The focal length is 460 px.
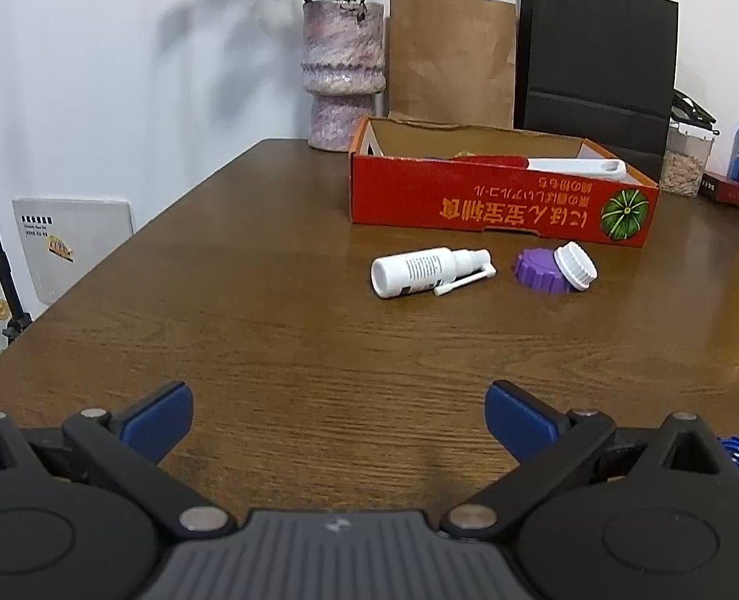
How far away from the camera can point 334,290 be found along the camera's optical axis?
1.115 ft

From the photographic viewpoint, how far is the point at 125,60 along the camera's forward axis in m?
0.74

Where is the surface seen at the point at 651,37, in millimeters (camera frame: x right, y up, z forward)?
(442, 390, 521)

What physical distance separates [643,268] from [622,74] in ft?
1.21

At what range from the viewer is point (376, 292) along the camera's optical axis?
1.089 feet

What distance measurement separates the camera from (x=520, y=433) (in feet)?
0.39

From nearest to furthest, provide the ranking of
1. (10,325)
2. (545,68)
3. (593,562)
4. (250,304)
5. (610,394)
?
(593,562), (610,394), (250,304), (545,68), (10,325)

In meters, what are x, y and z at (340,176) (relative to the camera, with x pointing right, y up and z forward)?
(-0.036, 0.159, 0.578)

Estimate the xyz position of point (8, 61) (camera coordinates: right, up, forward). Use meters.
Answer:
(-0.866, 0.565, 0.739)

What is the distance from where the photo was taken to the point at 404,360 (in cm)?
27.5

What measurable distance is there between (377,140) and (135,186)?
1.922 feet

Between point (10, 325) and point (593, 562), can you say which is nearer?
point (593, 562)

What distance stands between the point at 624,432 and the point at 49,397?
27.9 centimetres

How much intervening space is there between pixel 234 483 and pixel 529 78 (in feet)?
2.12

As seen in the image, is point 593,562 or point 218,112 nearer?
point 593,562

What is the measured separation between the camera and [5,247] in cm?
102.5

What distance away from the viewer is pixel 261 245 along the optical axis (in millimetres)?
398

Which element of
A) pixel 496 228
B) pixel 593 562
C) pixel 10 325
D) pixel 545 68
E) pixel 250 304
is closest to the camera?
pixel 593 562

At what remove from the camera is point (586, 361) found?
27.8 centimetres

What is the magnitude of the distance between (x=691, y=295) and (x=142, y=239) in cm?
52.7

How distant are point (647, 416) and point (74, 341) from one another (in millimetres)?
368

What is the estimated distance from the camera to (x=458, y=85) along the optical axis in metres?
0.65

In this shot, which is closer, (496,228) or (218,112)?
(496,228)
